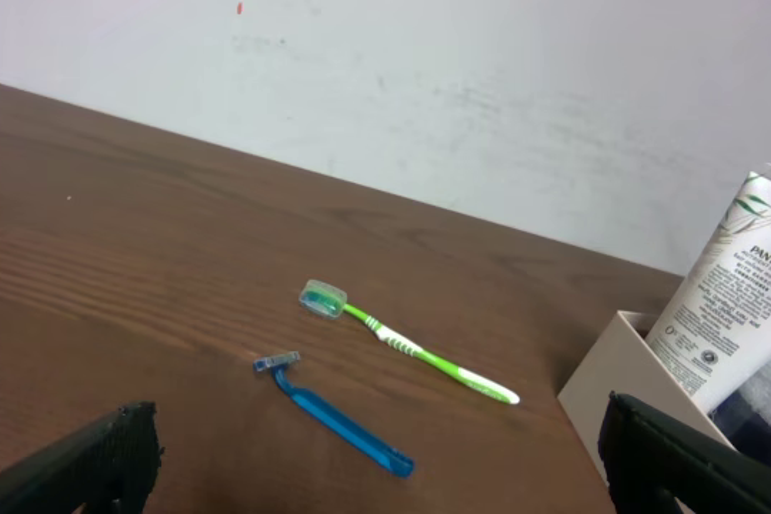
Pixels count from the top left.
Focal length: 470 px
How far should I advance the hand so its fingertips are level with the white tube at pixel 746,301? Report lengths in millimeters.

135 millimeters

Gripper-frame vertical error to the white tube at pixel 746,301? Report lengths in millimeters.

Down 54 millimeters

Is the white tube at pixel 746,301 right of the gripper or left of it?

Right

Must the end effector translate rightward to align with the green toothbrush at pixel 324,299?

No

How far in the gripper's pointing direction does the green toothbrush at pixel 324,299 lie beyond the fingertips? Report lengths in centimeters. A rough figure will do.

25 centimeters

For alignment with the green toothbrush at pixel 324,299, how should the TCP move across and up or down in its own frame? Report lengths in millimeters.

Left 36 millimeters, then down 122 millimeters

